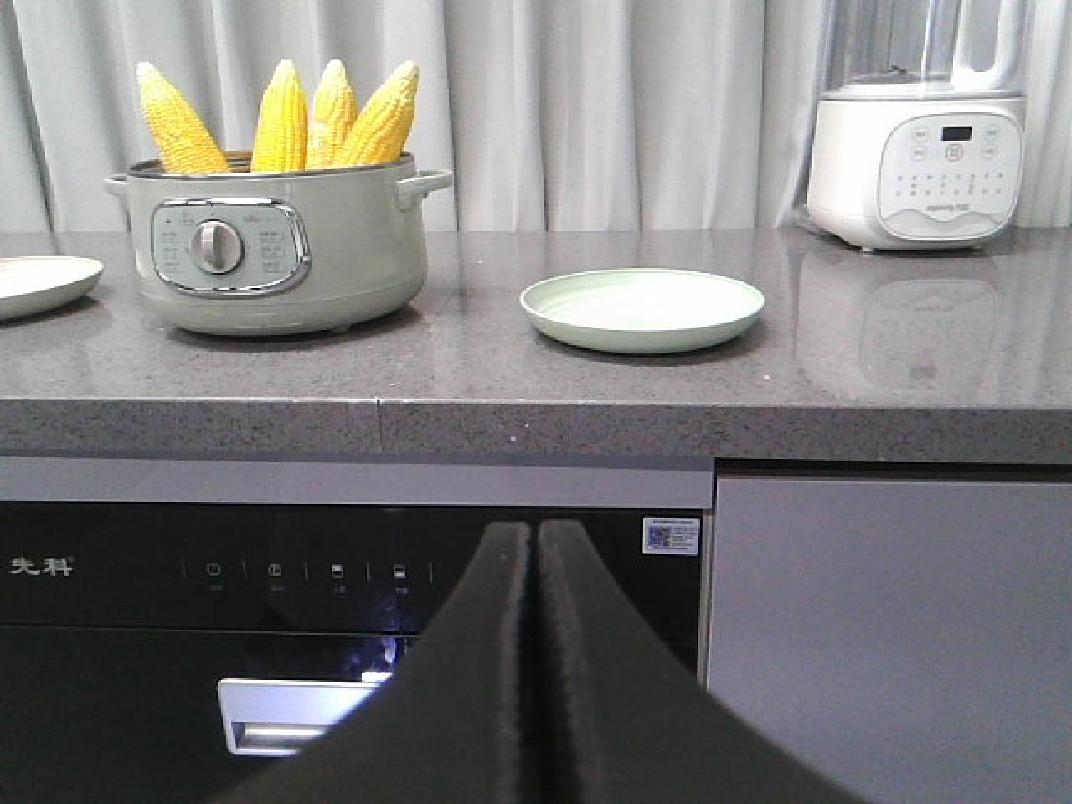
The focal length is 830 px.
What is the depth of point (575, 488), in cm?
58.1
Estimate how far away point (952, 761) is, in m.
0.63
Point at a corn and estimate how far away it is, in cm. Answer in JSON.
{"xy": [280, 119], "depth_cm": 78.1}
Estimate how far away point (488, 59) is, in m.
1.09
